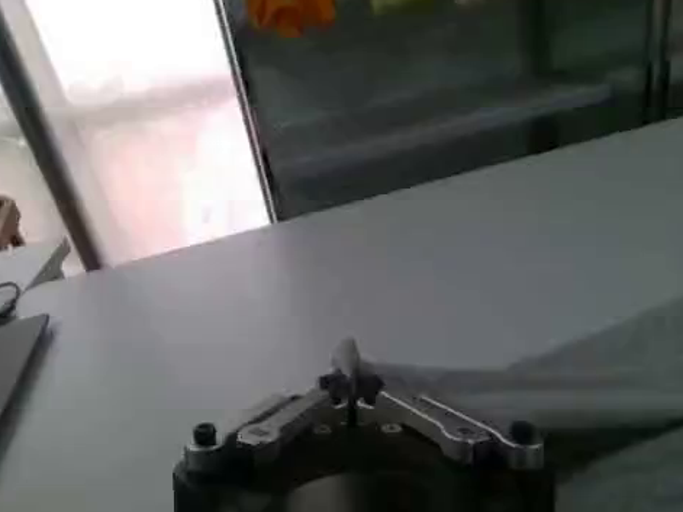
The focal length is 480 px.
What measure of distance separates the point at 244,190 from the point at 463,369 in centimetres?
149.3

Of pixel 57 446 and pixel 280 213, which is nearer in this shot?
pixel 57 446

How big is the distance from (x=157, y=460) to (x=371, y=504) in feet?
0.762

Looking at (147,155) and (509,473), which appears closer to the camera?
(509,473)

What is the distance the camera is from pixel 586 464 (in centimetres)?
24.3

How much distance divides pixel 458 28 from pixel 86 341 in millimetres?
1419

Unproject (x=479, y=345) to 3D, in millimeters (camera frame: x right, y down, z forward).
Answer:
(97, 63, 341)

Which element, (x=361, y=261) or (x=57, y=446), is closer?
(x=57, y=446)

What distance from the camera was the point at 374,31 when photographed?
4.660 feet

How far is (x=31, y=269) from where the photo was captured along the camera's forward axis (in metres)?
0.653

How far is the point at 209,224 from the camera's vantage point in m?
1.744

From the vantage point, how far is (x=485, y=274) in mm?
425

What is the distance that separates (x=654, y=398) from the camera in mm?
267

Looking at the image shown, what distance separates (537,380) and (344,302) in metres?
0.178

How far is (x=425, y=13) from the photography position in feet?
4.717

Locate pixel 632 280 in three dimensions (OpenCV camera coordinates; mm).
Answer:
(225, 19, 378)

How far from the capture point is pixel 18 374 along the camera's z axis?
39.1 centimetres

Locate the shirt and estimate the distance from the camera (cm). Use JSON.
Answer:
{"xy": [667, 383], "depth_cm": 27.6}
